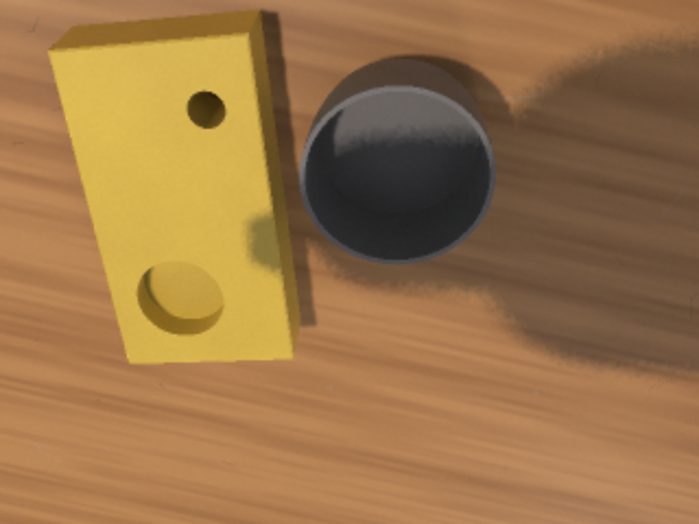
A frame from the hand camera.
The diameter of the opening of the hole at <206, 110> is 0.9 cm.
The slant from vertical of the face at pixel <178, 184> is 90°.
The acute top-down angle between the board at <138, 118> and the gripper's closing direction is 84°.
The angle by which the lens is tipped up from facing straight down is 30°.
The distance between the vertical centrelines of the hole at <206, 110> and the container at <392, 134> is 4.5 cm.
